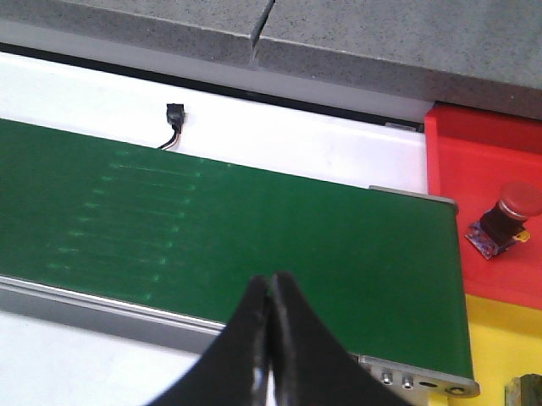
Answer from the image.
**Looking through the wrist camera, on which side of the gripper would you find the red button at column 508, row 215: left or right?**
right

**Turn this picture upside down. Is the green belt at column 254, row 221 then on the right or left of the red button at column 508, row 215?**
right

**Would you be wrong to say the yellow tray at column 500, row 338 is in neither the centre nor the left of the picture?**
no

